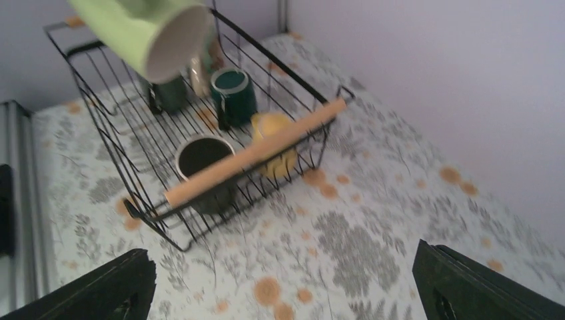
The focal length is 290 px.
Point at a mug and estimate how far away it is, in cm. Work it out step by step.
Pixel: (232, 93)
Edge pixels: (226, 67), (241, 126)
Span in pixels = √((241 − 226)² + (126 − 67)²) = 61 px
True span ≈ 11.8 cm
Distance from the camera = focal length × true span ÷ span in pixels = 290 × 11.8 ÷ 61 = 56.1 cm
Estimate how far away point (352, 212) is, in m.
0.503
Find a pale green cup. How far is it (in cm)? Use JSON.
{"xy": [152, 30], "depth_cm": 20.5}
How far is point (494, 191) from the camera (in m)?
0.522
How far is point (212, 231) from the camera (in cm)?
47.9
